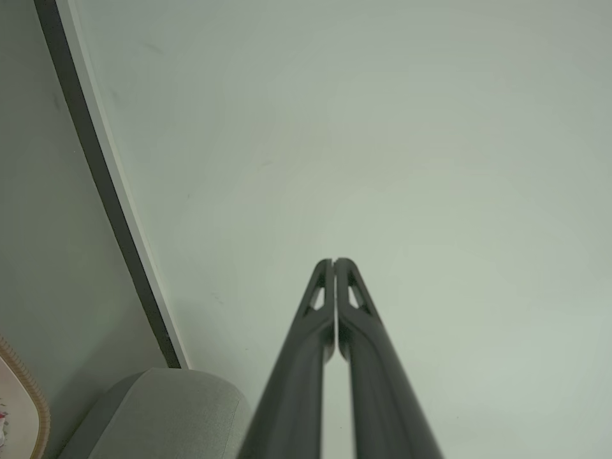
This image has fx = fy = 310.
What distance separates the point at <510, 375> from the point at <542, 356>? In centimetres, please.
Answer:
10.8 centimetres
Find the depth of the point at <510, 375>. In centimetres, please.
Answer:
85.7 centimetres
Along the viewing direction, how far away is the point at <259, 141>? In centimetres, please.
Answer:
62.0 centimetres
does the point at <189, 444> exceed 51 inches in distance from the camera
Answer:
no
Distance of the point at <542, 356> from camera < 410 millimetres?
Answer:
no
